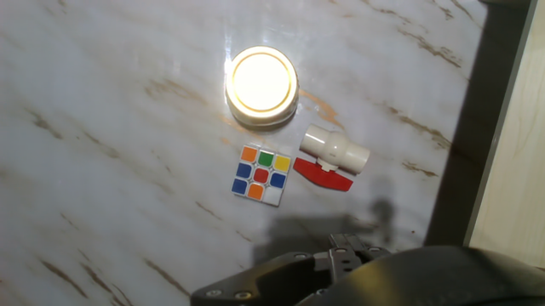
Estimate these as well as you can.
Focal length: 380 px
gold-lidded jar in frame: Yes
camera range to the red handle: 18.0 in
